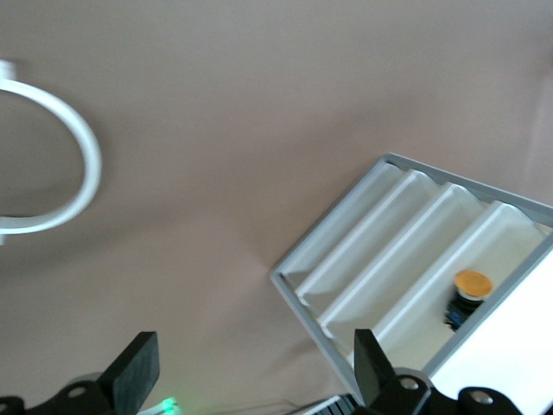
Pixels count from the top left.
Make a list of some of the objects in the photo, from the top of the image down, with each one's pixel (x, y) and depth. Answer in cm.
1. white ring: [86, 141]; 36.8 cm
2. white spice rack tray: [385, 258]; 42.7 cm

